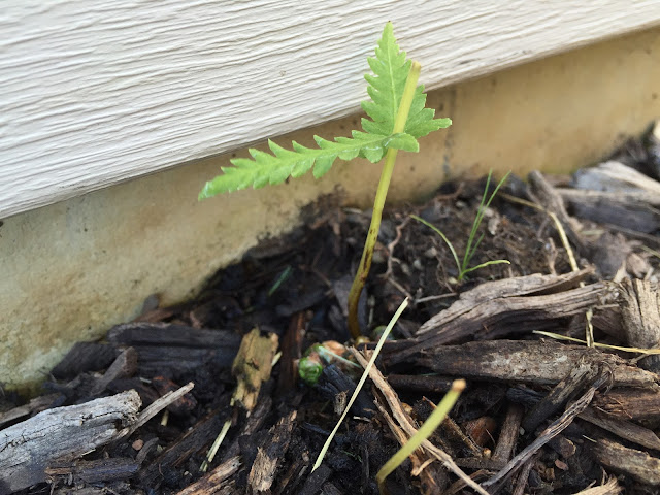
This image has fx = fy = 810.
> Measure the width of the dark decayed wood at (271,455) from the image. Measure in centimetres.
roughly 1.0 cm
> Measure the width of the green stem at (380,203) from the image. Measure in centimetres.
roughly 0.4 cm
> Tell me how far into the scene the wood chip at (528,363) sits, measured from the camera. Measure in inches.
roughly 10.9 in
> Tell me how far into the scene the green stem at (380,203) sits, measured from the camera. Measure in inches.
roughly 11.1 in
